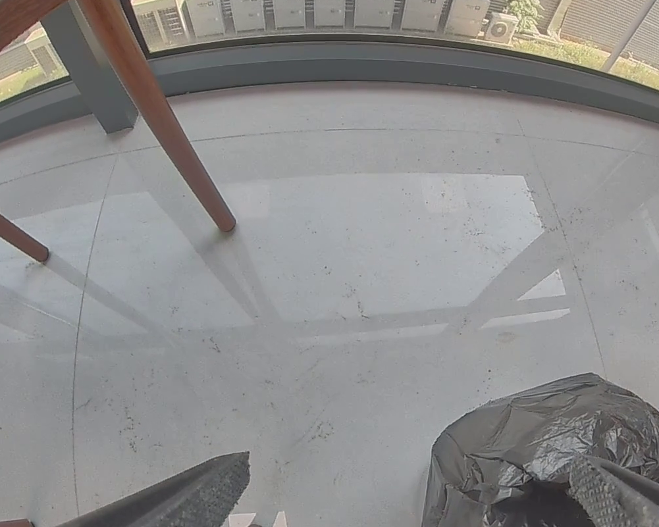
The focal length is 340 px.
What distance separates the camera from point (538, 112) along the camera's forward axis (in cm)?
65.1

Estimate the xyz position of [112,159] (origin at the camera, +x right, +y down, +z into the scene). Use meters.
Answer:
(-0.418, -0.201, 0.609)

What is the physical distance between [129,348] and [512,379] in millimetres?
546

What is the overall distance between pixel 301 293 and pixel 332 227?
11.4 cm

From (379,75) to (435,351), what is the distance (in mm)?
550

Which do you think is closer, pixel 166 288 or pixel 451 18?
pixel 166 288

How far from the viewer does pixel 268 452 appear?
393 mm

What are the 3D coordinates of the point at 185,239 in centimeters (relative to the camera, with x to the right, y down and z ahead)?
(-22.3, -3.8, 52.5)

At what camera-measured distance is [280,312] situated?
18.50 inches

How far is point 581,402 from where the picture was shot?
18.6 cm

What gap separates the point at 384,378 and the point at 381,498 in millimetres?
155

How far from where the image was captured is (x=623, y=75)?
2.156ft

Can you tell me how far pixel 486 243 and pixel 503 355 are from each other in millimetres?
183

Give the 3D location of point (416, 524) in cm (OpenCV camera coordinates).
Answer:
(9.6, 32.6, 34.4)

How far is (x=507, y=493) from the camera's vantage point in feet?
0.51

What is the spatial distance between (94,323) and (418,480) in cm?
51.2

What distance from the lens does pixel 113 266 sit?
20.14 inches

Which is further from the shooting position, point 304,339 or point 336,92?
point 336,92

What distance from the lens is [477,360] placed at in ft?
1.41

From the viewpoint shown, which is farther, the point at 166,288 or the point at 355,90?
the point at 355,90

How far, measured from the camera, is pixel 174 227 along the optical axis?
0.53m
